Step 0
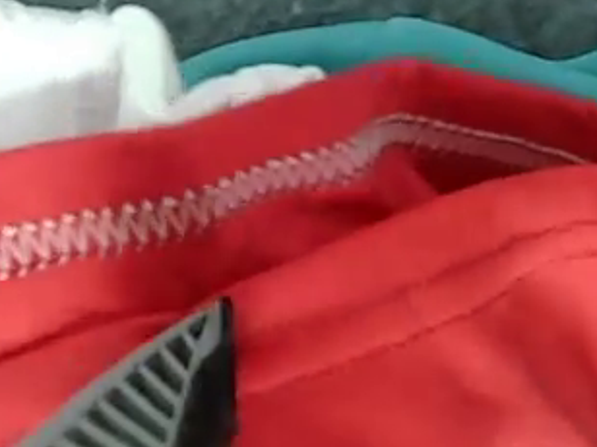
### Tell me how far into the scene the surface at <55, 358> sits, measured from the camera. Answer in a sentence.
The surface at <55, 358> sits 115 millimetres from the camera.

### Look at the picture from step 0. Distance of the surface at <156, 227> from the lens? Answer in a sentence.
Along the camera's viewing axis, the surface at <156, 227> is 123 millimetres out.

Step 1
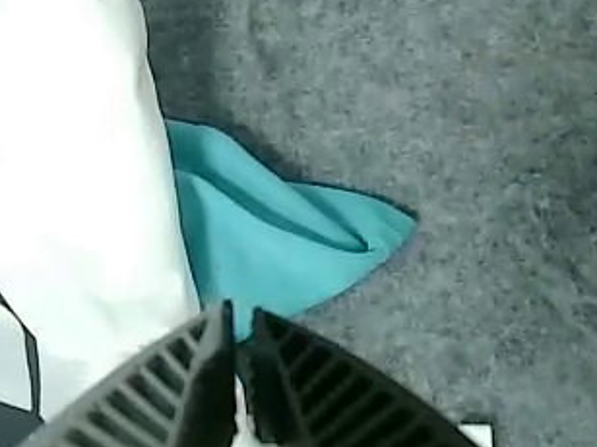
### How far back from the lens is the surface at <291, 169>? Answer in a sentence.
The scene depth at the surface at <291, 169> is 305 millimetres.

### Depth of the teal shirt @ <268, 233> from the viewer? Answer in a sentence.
In this image, the depth of the teal shirt @ <268, 233> is roughly 288 millimetres.

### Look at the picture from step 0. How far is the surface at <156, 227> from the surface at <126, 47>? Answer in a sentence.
The vector from the surface at <156, 227> to the surface at <126, 47> has a length of 26 millimetres.

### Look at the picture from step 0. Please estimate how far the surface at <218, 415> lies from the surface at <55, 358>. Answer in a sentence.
The estimated distance from the surface at <55, 358> to the surface at <218, 415> is 23 millimetres.

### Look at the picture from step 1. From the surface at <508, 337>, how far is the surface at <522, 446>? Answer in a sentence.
The direct distance between the surface at <508, 337> and the surface at <522, 446> works out to 33 millimetres.

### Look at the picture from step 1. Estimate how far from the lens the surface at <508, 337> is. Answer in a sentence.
The picture puts the surface at <508, 337> at a depth of 279 millimetres.

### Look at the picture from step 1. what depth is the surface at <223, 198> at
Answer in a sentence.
From where the picture was taken, the surface at <223, 198> is about 288 millimetres away.

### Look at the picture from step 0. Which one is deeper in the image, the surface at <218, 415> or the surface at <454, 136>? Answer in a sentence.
Between the surface at <454, 136> and the surface at <218, 415>, the more distant from the lens is the surface at <454, 136>.

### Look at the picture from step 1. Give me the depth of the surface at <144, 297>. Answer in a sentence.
From where the picture was taken, the surface at <144, 297> is about 268 millimetres away.

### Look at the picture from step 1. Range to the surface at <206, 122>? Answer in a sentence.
Looking through the camera, the surface at <206, 122> is about 315 millimetres away.

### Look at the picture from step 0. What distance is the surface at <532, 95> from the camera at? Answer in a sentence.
The surface at <532, 95> lies at roughly 143 millimetres from the camera.

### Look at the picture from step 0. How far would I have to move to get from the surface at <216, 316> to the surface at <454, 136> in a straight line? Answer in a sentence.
The real-world distance between the surface at <216, 316> and the surface at <454, 136> is approximately 55 millimetres.

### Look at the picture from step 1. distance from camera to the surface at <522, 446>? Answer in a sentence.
The surface at <522, 446> appears at a camera distance of 273 millimetres.

